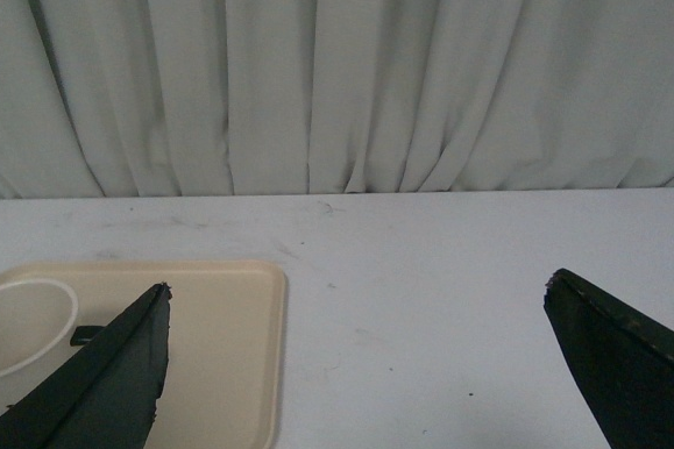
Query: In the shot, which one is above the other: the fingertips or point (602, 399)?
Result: The fingertips.
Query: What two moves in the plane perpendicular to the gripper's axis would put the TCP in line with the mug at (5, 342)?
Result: 24.9 centimetres to the left / 23.0 centimetres down.
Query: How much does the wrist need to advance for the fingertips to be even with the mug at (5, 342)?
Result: 18.1 centimetres.
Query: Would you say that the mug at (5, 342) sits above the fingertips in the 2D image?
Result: No.
